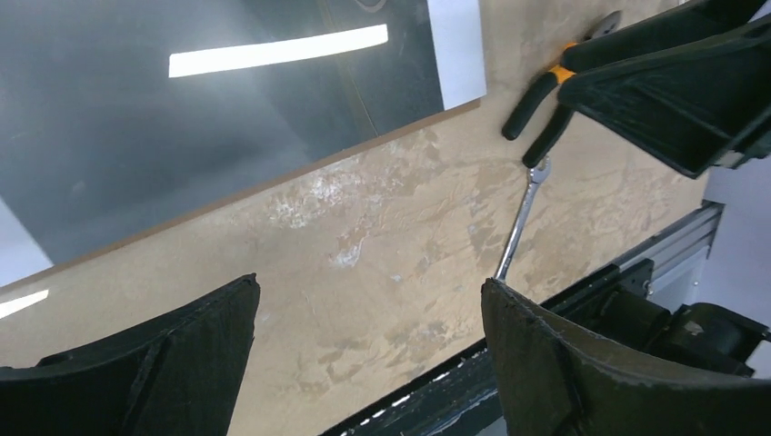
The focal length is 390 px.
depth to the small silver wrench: 33.5 cm
